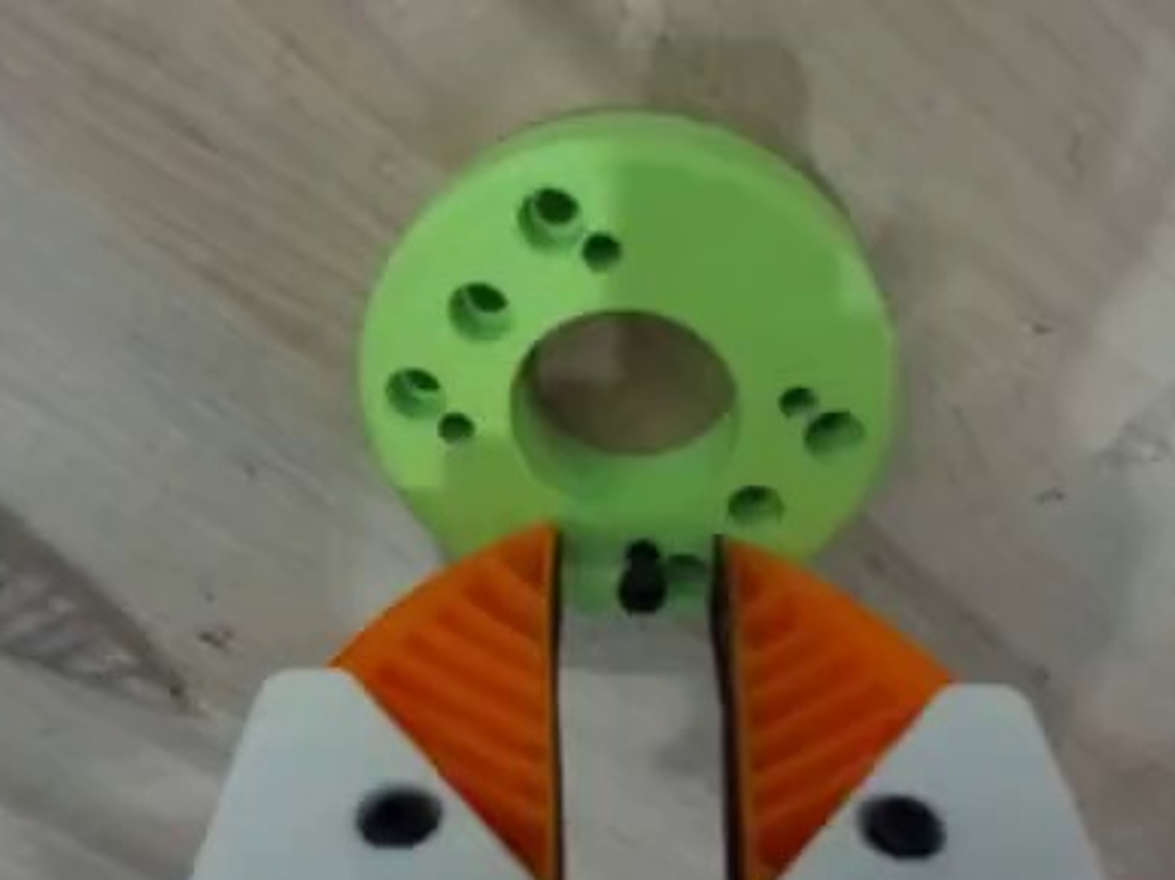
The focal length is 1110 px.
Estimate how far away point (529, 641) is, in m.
0.17
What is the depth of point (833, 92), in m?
0.17
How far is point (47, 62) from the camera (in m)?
0.17
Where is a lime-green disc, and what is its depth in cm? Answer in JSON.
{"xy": [623, 210], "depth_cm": 16.2}
